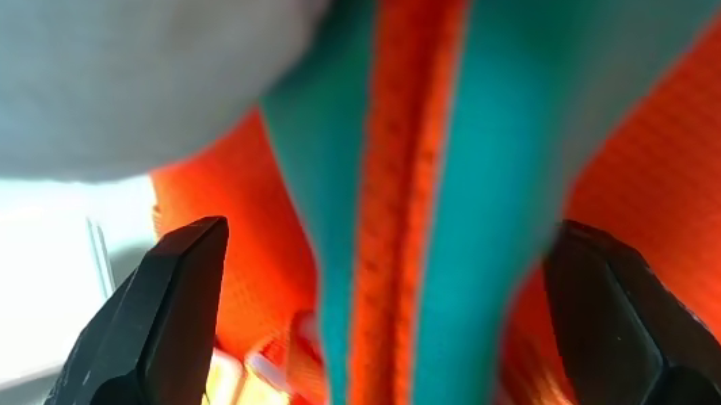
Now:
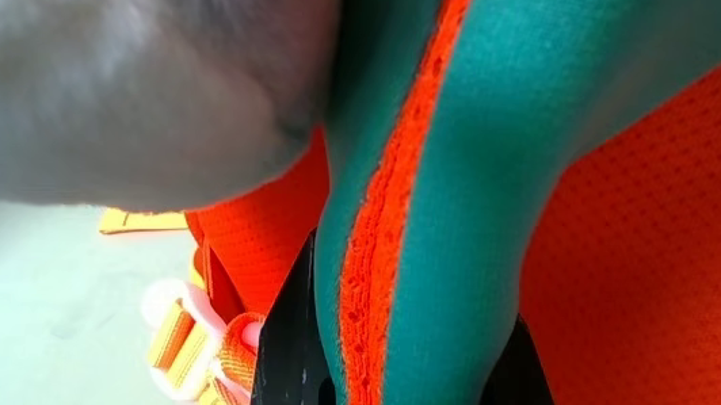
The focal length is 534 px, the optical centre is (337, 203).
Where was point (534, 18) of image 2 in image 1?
out of view
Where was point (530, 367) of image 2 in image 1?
on the gripper
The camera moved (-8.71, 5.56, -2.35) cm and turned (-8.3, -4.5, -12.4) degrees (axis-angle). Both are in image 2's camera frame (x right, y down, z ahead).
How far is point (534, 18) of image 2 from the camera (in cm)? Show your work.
Match in image 1: out of view, so can't triangulate
Estimated depth ≈ 5.3 cm
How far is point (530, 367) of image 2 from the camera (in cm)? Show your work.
Match in image 1: it moves with the camera, so can't triangulate
Estimated depth ≈ 7.8 cm
